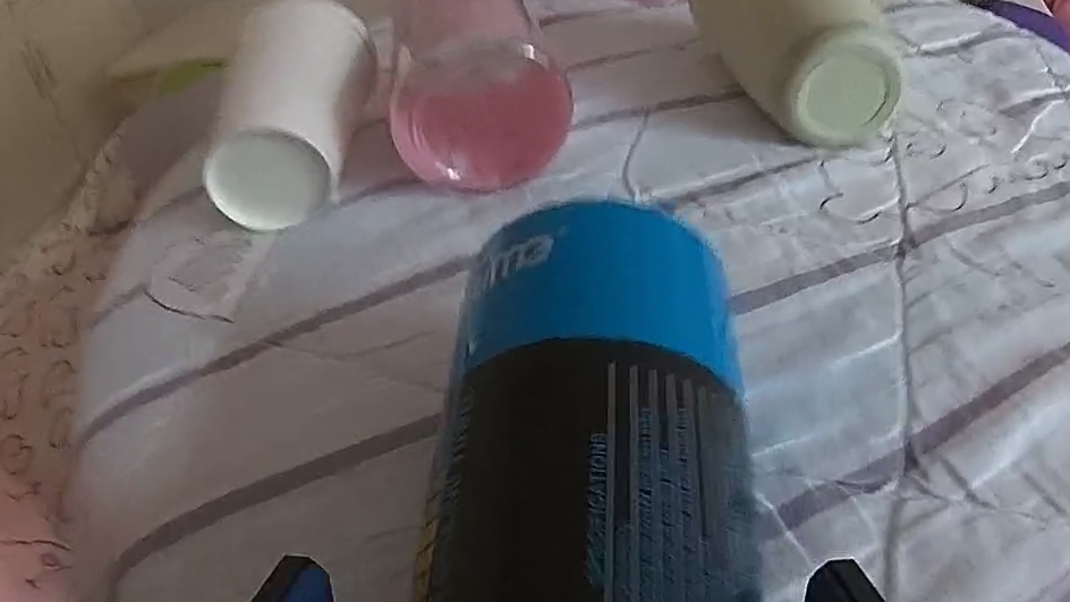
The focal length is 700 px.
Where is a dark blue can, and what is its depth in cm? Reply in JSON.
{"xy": [587, 571], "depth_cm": 9.9}
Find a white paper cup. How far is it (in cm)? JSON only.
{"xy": [304, 65], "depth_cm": 25.1}
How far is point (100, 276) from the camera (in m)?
1.03
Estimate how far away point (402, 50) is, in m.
0.25
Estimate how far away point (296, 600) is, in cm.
10.3
